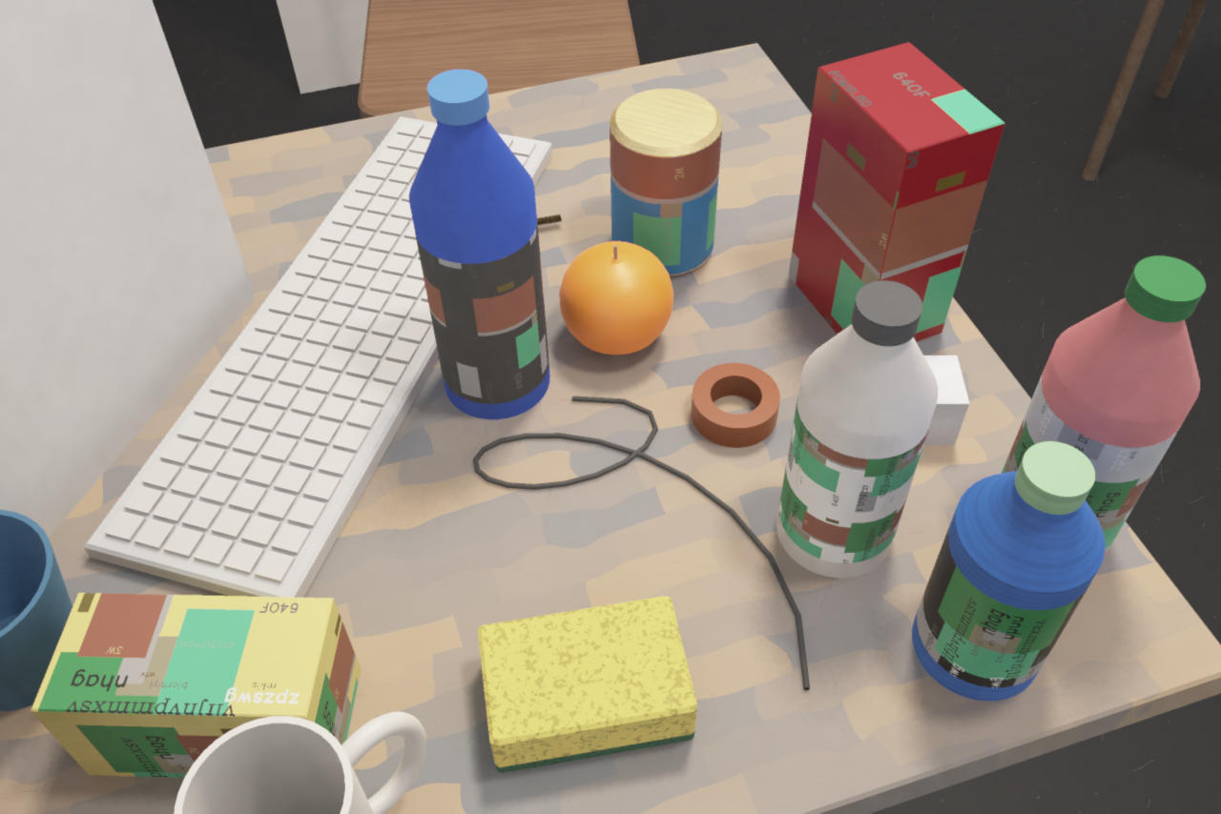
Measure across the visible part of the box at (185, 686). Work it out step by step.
Real size ≈ 14.3 cm
Edges: (42, 683), (355, 690)
Size in pixels = √((355 - 42)² + (690 - 683)²) = 313 px
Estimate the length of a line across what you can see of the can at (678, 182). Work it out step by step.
Real size ≈ 7.1 cm
Edges: (610, 182), (717, 182)
Size in pixels = 717 - 610 = 107 px
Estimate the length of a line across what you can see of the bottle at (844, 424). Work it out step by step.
Real size ≈ 6.4 cm
Edges: (795, 409), (921, 447)
Size in pixels = √((921 - 795)² + (447 - 409)²) = 132 px
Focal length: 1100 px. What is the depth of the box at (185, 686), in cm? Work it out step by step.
Distance = focal length · real size / size in pixels = 1100 · 14.3 / 313 = 50.3 cm
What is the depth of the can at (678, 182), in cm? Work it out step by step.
Distance = focal length · real size / size in pixels = 1100 · 7.1 / 107 = 73.0 cm
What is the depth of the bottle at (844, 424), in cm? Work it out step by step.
Distance = focal length · real size / size in pixels = 1100 · 6.4 / 132 = 53.3 cm
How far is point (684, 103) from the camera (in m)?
0.73
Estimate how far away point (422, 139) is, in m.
0.86
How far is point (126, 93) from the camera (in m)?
0.61
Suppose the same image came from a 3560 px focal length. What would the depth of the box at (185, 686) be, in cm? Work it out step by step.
Distance = focal length · real size / size in pixels = 3560 · 14.3 / 313 = 162.6 cm
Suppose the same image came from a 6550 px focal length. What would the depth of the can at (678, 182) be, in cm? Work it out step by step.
Distance = focal length · real size / size in pixels = 6550 · 7.1 / 107 = 434.6 cm
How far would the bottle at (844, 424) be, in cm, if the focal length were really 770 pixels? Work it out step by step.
Distance = focal length · real size / size in pixels = 770 · 6.4 / 132 = 37.3 cm
